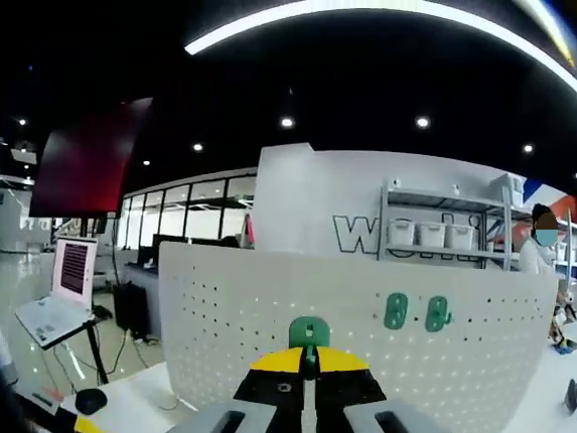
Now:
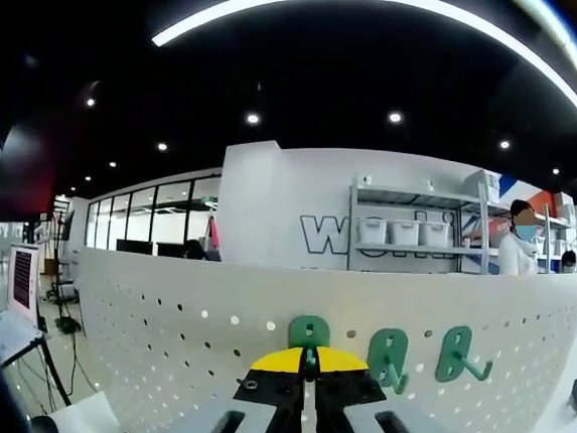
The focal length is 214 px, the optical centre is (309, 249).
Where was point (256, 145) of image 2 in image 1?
[290, 147]
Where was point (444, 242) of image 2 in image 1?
[469, 245]
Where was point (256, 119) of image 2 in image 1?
[290, 122]
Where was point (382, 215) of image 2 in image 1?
[410, 217]
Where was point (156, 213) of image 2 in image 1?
[190, 210]
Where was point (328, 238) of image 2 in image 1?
[359, 238]
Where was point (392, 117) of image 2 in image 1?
[419, 122]
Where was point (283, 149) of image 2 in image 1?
[316, 151]
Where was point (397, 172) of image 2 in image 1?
[425, 175]
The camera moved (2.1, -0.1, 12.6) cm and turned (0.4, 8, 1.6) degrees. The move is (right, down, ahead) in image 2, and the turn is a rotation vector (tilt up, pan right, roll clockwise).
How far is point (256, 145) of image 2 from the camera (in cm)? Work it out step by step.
Same point in image 1: (290, 147)
Lens distortion: too large to triangulate
Estimated depth: about 253.9 cm
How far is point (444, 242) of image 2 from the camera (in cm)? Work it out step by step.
Same point in image 1: (469, 245)
Lens distortion: too large to triangulate
Estimated depth: about 184.5 cm
